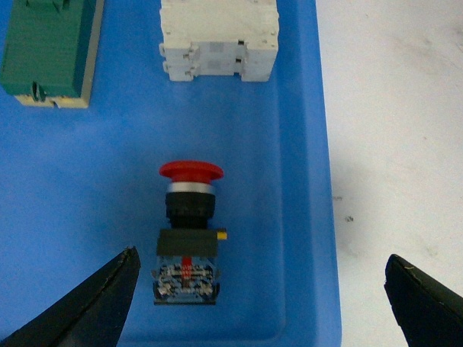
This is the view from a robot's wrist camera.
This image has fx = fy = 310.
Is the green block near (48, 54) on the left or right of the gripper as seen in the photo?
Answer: Left
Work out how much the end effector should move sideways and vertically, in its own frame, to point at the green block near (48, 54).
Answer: 4.6 inches left / 1.9 inches up
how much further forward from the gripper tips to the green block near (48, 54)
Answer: Roughly 4.6 inches
